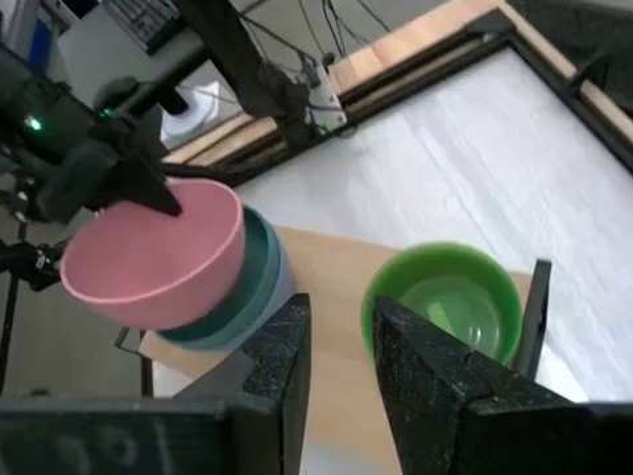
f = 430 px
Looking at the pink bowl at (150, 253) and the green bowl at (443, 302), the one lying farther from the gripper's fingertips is the pink bowl.
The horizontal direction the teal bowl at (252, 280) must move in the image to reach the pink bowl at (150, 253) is left.
